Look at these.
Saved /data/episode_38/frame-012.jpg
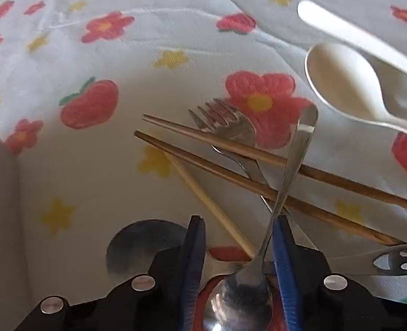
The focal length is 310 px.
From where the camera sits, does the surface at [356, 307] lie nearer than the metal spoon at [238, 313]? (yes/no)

Yes

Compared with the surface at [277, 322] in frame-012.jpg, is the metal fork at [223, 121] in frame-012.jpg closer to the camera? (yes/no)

No

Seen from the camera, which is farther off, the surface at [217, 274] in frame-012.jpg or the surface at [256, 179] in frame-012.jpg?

surface at [256, 179] in frame-012.jpg

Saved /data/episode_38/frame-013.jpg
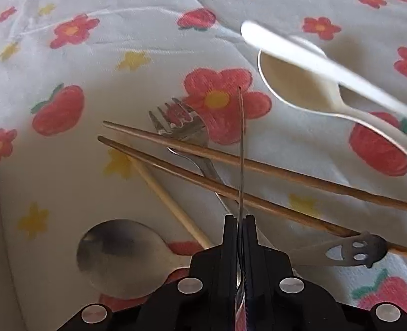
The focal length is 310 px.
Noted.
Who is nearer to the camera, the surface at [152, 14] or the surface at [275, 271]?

surface at [275, 271]

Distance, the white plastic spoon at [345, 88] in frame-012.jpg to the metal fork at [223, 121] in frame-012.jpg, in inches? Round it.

3

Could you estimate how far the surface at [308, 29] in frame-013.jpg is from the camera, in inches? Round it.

9

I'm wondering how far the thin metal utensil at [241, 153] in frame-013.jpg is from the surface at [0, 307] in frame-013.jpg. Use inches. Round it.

7

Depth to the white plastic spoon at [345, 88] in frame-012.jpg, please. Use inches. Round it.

7

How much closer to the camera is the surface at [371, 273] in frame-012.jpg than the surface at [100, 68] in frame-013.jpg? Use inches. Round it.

4

